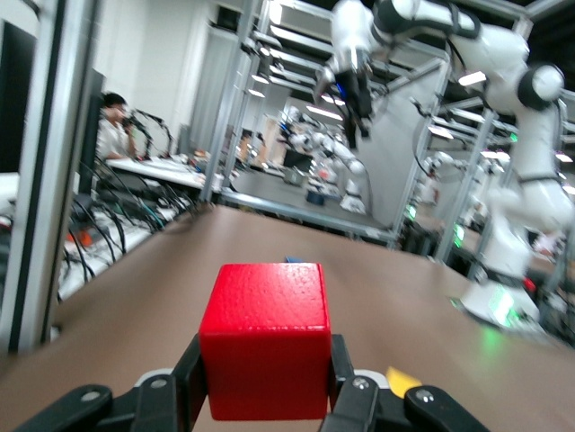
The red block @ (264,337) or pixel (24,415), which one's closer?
The red block @ (264,337).

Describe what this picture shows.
A black gripper holds a red block above a brown tabletop in a robotics lab, with white robot arms, metal frames and a person seated at a desk in the background.

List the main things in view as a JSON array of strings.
["red block", "black gripper", "brown tabletop", "white robot arms", "metal frames", "cables", "seated person", "ceiling lights", "small yellow object"]

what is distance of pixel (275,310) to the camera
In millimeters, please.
About 131 millimeters.

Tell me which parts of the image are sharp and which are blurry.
The nearby gripper and what it holds are fairly sharp, while the background is softer and blurrier.

